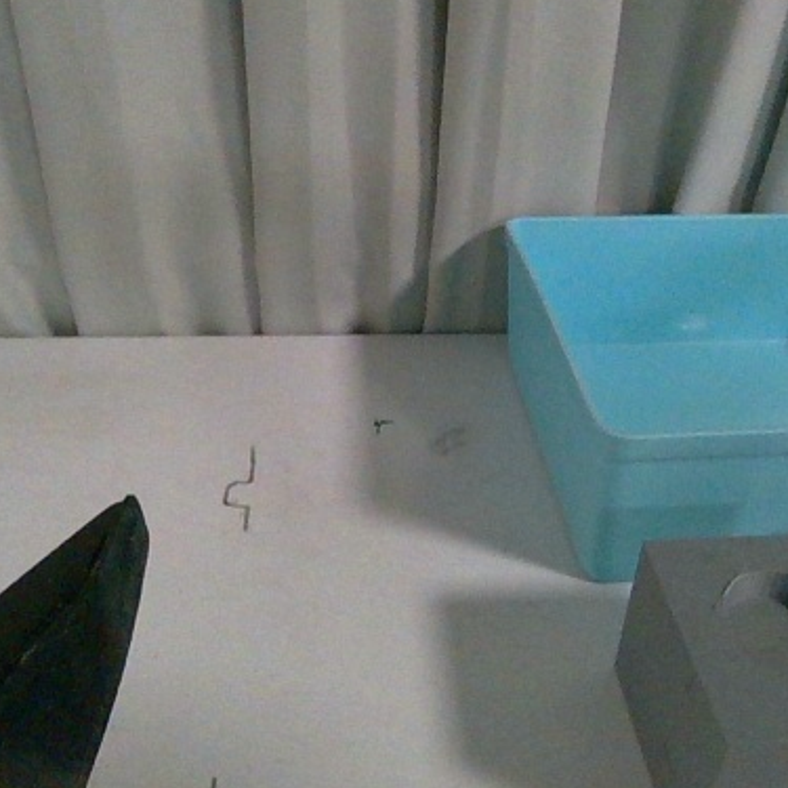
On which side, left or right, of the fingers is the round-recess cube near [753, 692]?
right
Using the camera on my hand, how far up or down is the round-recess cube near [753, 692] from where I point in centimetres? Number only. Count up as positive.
-17.5
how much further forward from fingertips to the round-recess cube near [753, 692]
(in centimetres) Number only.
10.5
